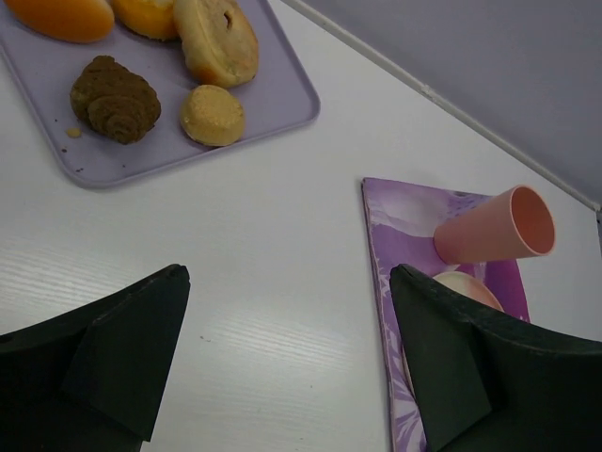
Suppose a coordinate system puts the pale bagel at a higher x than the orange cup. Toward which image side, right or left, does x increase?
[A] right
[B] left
B

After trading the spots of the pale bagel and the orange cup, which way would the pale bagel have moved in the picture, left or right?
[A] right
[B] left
A

